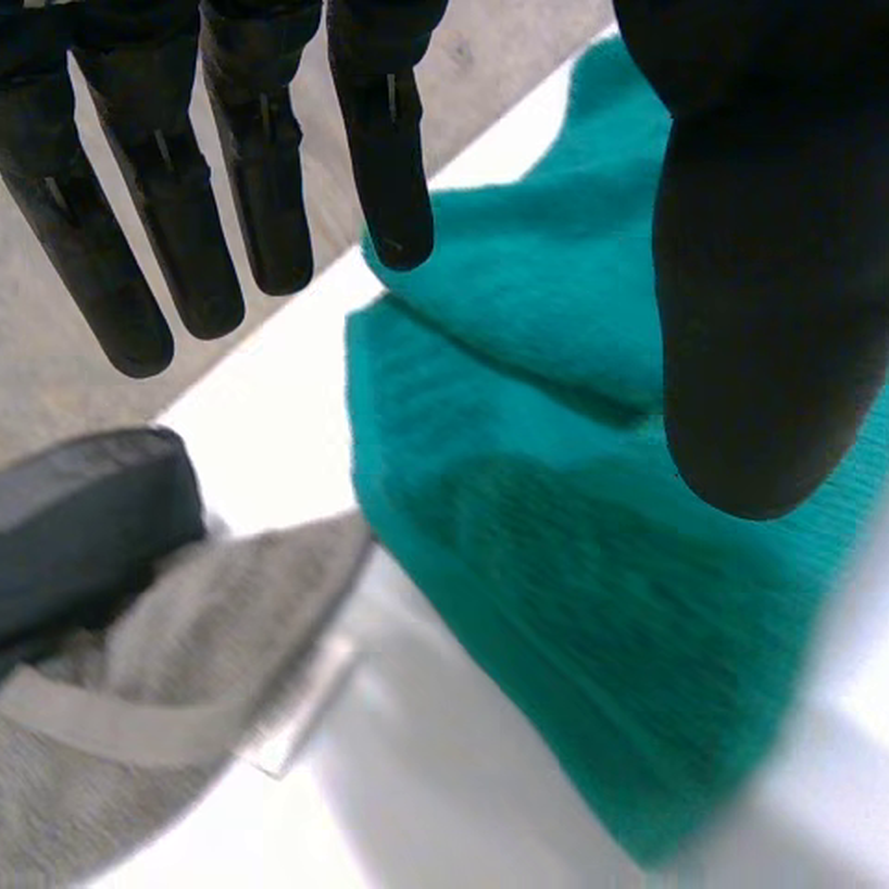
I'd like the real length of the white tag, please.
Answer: Approximately 46 millimeters.
